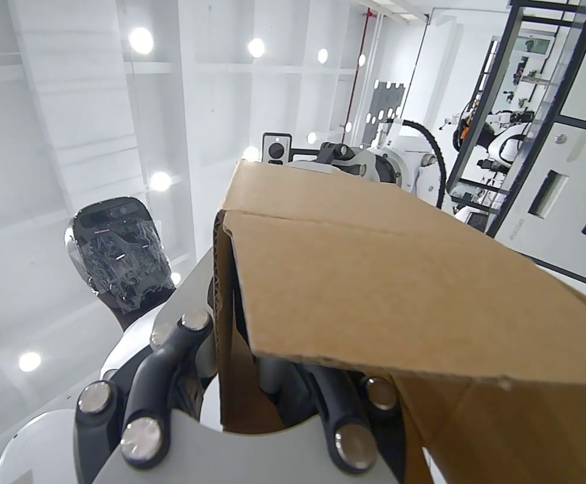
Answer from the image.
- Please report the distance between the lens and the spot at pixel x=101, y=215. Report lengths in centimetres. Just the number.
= 46.4
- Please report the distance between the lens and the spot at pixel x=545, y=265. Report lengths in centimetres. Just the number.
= 82.5
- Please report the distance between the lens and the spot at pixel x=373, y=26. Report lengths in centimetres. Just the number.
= 630.1
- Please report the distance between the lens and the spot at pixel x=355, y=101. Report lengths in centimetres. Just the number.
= 669.2
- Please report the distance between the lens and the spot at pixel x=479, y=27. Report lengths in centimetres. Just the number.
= 517.4
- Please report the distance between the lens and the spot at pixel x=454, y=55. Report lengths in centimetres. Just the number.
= 556.6
